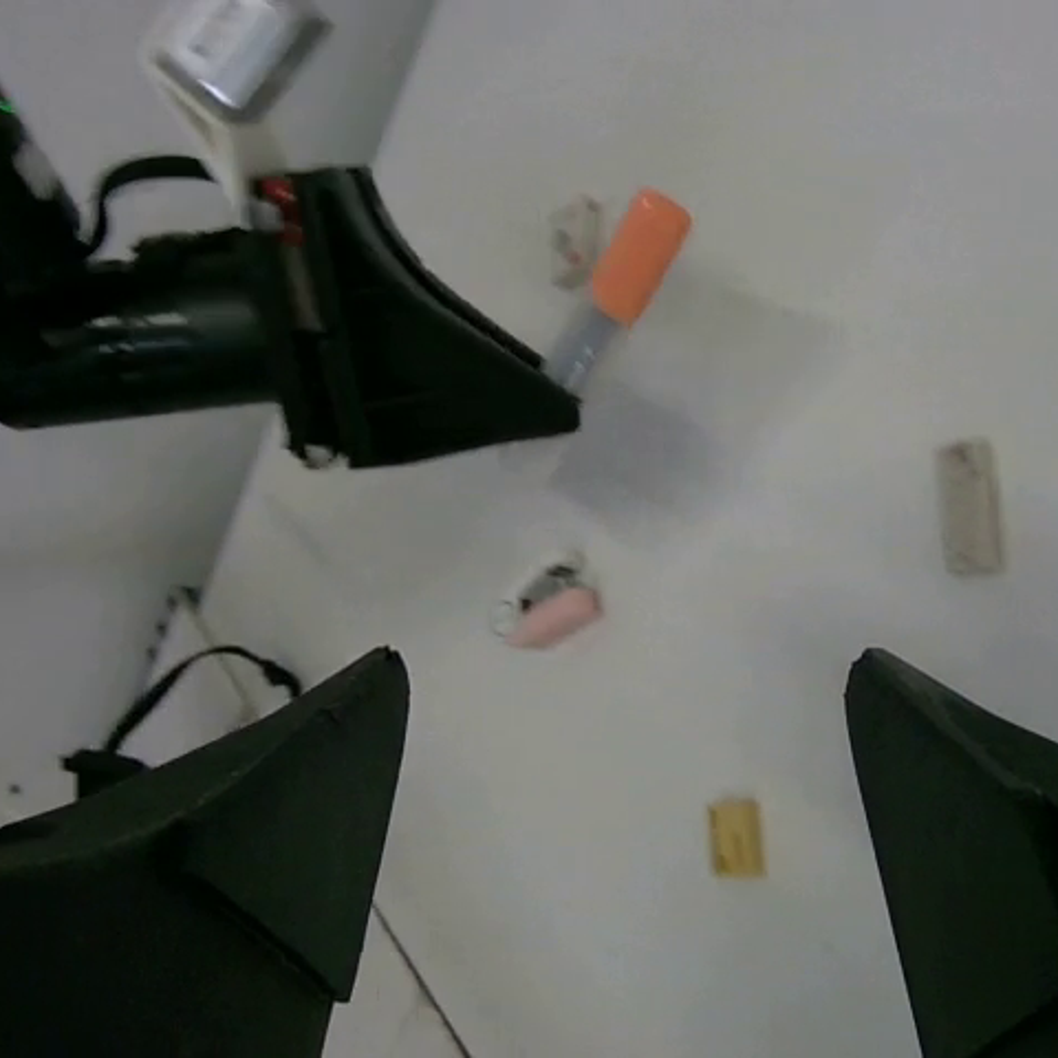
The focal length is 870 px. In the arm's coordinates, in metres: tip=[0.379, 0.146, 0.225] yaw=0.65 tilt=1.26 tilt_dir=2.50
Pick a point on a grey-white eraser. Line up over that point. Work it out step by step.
Grey-white eraser: at (973, 530)
Going straight down, the gripper lands at: (1055, 737)
Offset right in the image ≈ -0.017 m
Offset up in the image ≈ 0.082 m
Image right, in the arm's axes = (cos(yaw), sin(yaw)) = (cos(0.65), sin(0.65)) = (0.796, 0.605)
Image up, in the arm's axes = (-sin(yaw), cos(yaw)) = (-0.605, 0.796)
Move = offset right · image right + offset up · image up = -0.017 · (0.796, 0.605) + 0.082 · (-0.605, 0.796) = (-0.063, 0.055) m
Goal = tip + move = (0.379, 0.146) + (-0.063, 0.055) = (0.316, 0.201) m
Distance to move = √((-0.063)² + 0.055²) = 0.084 m
Already lined up (within 0.02 m)? 0.084 ≥ 0.02, so no
